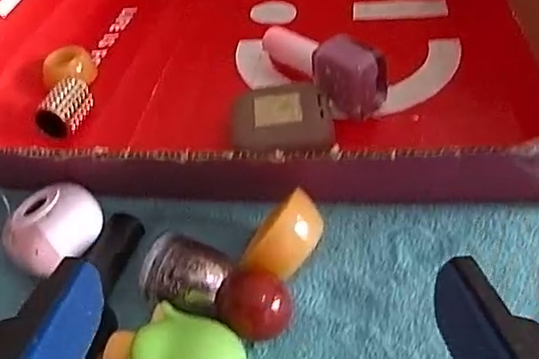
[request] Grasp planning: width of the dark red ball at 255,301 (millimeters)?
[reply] 27 mm.
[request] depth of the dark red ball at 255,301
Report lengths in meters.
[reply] 0.182 m.
